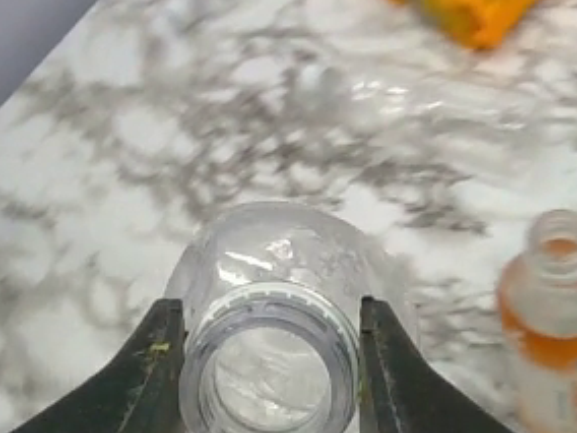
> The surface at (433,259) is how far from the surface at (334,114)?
17.9 cm
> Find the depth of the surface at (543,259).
33.6 cm
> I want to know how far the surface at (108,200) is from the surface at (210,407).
61.7 cm
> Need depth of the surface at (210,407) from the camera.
14.0 cm
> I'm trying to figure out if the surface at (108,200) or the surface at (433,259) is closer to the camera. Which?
the surface at (433,259)
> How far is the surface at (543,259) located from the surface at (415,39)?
43.2 cm
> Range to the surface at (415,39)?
72.9 cm
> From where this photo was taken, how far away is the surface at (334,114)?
70.8 cm
